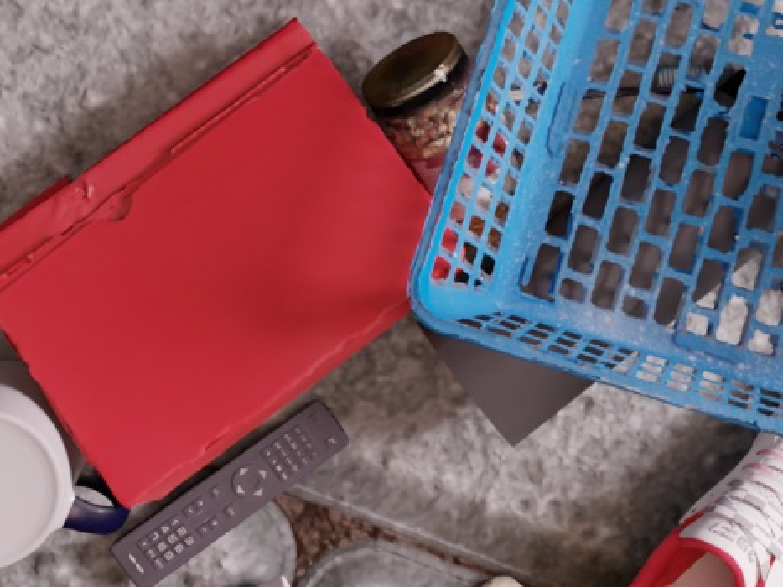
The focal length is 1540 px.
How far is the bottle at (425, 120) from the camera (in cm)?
79.2
